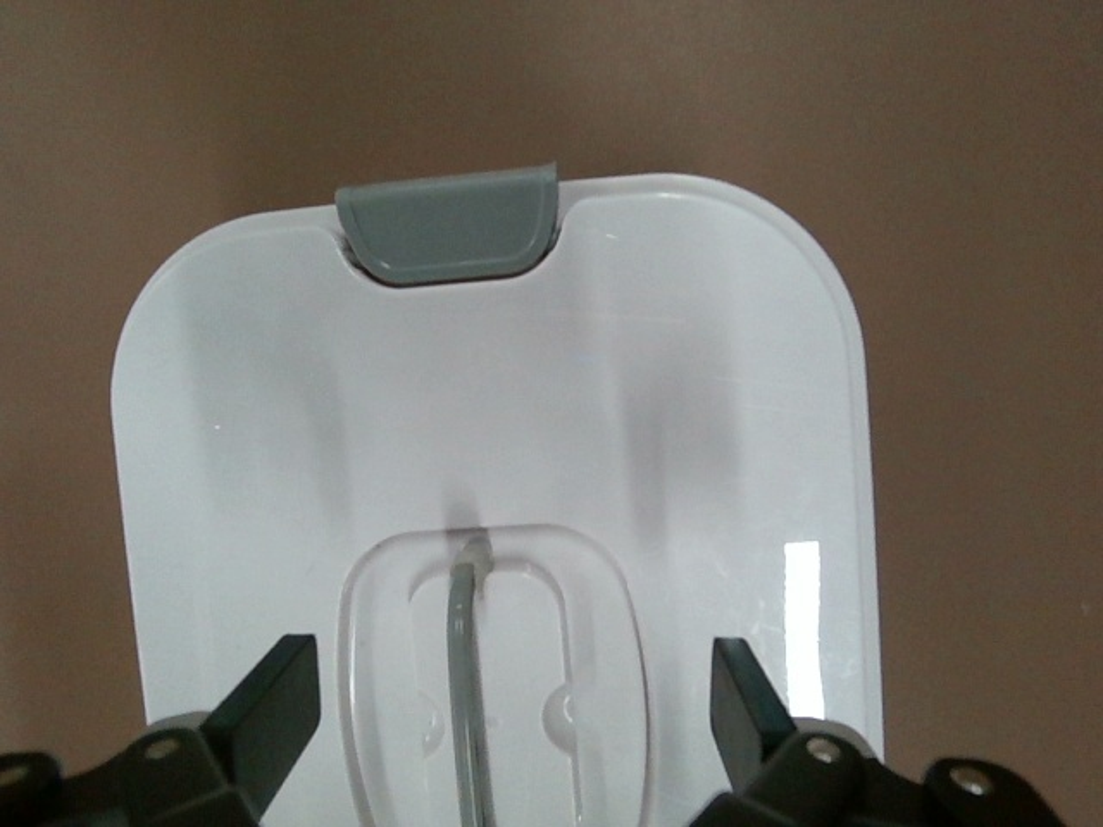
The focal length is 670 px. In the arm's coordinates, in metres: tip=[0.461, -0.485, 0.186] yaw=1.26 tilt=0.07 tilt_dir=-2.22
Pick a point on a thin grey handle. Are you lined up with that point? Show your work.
Thin grey handle: at (473, 564)
Where the gripper would land: (532, 615)
Error right in the image ~ -0.018 m
Error up in the image ~ 0.016 m
Image right, in the arm's axes = (cos(yaw), sin(yaw)) = (cos(1.26), sin(1.26)) = (0.306, 0.952)
Image up, in the arm's axes = (-sin(yaw), cos(yaw)) = (-0.952, 0.306)
Move = error right * image right + error up * image up = -0.018 * (0.306, 0.952) + 0.016 * (-0.952, 0.306) = (-0.021, -0.012) m
New position = tip + move = (0.461, -0.485) + (-0.021, -0.012) = (0.440, -0.497) m
Distance to move = sqrt((-0.021)**2 + (-0.012)**2) = 0.024 m
Lined up (within 0.02 m)? 0.024 >= 0.02, so no
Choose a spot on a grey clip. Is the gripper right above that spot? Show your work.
Grey clip: at (466, 228)
Where the gripper would land: (532, 615)
Error right in the image ~ -0.016 m
Error up in the image ~ 0.116 m
Image right, in the arm's axes = (cos(yaw), sin(yaw)) = (cos(1.26), sin(1.26)) = (0.306, 0.952)
Image up, in the arm's axes = (-sin(yaw), cos(yaw)) = (-0.952, 0.306)
Move = error right * image right + error up * image up = -0.016 * (0.306, 0.952) + 0.116 * (-0.952, 0.306) = (-0.115, 0.020) m
New position = tip + move = (0.461, -0.485) + (-0.115, 0.020) = (0.346, -0.465) m
Distance to move = sqrt((-0.115)**2 + 0.020**2) = 0.117 m
Lined up (within 0.02 m)? 0.117 >= 0.02, so no
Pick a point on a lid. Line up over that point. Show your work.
Lid: at (629, 414)
Where the gripper would land: (532, 615)
Error right in the image ~ 0.030 m
Error up in the image ~ 0.061 m
Image right, in the arm's axes = (cos(yaw), sin(yaw)) = (cos(1.26), sin(1.26)) = (0.306, 0.952)
Image up, in the arm's axes = (-sin(yaw), cos(yaw)) = (-0.952, 0.306)
Move = error right * image right + error up * image up = 0.030 * (0.306, 0.952) + 0.061 * (-0.952, 0.306) = (-0.049, 0.047) m
New position = tip + move = (0.461, -0.485) + (-0.049, 0.047) = (0.412, -0.438) m
Distance to move = sqrt((-0.049)**2 + 0.047**2) = 0.068 m
Already lined up (within 0.02 m)? 0.068 >= 0.02, so no
